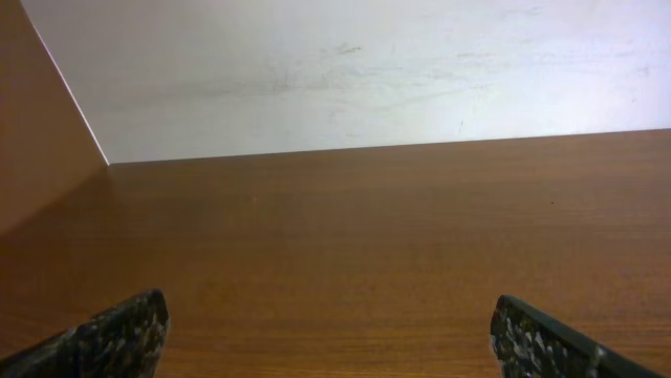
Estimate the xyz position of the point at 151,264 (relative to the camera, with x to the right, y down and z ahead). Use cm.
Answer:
(-22.2, 8.9, 40.6)

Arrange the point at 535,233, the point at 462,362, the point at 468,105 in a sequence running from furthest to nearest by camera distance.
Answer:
the point at 468,105 → the point at 535,233 → the point at 462,362

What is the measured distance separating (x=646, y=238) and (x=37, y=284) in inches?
26.68

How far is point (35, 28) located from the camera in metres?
0.580

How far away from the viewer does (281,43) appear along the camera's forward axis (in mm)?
555

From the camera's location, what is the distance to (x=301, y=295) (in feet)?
1.106

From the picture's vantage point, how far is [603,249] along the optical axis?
1.121 ft

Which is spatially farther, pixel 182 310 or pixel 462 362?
pixel 182 310

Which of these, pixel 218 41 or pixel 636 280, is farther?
pixel 218 41

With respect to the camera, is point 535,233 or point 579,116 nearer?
point 535,233

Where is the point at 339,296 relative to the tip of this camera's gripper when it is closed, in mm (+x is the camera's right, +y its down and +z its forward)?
(4, 70, 235)

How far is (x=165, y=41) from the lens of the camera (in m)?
0.571

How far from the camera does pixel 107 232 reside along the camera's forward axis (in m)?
0.479

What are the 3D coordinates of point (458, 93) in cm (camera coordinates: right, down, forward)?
(20.5, -16.0, 56.7)

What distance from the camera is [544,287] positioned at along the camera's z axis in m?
0.310

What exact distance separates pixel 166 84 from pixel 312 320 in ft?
1.692

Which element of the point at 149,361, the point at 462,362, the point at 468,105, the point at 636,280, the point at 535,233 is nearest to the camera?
the point at 149,361

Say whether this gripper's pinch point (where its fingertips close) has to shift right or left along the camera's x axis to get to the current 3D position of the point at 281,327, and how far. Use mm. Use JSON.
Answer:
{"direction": "left", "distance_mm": 48}

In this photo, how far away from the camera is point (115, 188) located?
604 millimetres

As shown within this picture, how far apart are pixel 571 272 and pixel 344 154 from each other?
38.6cm

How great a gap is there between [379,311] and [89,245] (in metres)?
0.404

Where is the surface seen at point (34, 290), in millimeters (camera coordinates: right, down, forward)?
(-349, 116, 389)

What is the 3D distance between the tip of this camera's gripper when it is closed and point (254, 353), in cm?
22.8

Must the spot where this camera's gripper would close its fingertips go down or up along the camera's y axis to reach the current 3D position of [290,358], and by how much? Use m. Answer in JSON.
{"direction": "down", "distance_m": 0.105}

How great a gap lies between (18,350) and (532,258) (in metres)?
0.504

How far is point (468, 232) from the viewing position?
0.389m

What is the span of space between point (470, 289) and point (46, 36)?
77.2cm
